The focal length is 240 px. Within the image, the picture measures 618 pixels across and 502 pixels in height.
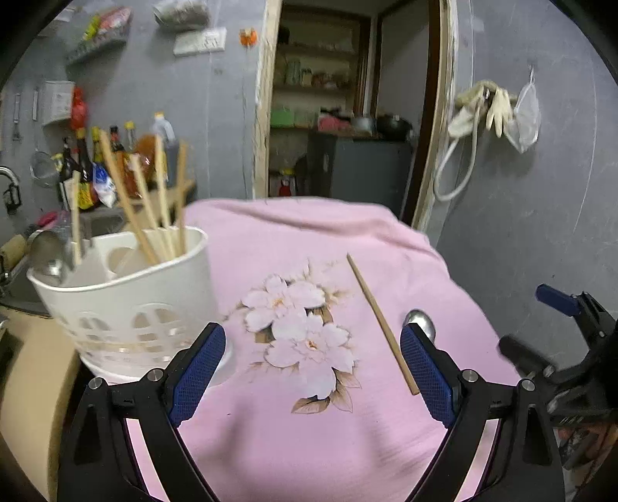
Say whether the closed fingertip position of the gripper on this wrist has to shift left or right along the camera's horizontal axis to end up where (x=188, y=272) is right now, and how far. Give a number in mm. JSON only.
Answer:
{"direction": "left", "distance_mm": 72}

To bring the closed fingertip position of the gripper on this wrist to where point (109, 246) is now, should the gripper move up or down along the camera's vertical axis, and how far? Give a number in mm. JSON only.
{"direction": "up", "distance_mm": 47}

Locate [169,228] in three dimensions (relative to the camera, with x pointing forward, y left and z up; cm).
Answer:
(15.7, 10.7, 2.5)

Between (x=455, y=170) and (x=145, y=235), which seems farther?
(x=455, y=170)

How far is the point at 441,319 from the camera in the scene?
0.858 ft

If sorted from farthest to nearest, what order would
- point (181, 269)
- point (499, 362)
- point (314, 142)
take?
point (314, 142) > point (499, 362) > point (181, 269)

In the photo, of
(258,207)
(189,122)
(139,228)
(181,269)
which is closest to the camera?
(181,269)

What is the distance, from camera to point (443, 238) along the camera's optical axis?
39.79 inches

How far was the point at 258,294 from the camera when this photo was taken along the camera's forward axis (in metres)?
0.284

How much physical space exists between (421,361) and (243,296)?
23.4cm

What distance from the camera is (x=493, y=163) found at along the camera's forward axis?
2.106ft

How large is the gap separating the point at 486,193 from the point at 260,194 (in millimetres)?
871

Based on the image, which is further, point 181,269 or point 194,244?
point 194,244

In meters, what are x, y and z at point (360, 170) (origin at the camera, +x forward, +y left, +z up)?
(1.187, -0.267, 0.481)

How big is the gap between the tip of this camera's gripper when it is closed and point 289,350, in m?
0.105

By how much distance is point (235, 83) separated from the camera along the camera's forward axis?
22.51 inches

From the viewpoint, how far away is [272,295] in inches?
11.20

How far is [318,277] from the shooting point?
324 millimetres

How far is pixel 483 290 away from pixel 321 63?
207.7 centimetres

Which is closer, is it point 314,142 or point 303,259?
point 303,259

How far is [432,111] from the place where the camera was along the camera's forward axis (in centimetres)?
76.8

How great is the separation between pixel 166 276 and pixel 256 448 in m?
0.141

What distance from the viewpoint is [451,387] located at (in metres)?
0.061

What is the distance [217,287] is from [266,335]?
10.1cm

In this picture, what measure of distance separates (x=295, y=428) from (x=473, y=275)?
0.962 meters

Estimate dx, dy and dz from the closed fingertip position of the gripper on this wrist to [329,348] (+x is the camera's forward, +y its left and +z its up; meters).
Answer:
(0.097, -0.019, -0.054)

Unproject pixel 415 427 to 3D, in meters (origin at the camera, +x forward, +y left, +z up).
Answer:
(0.154, -0.091, -0.146)
